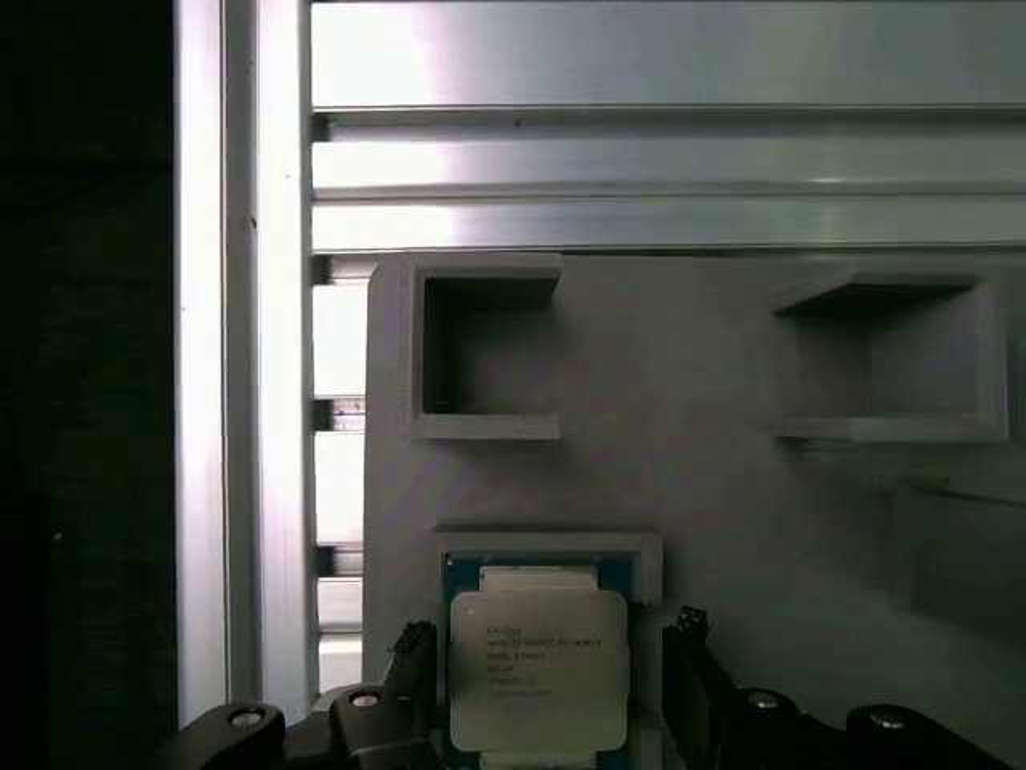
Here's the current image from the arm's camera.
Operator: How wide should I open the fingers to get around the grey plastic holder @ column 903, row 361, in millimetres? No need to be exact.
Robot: 47
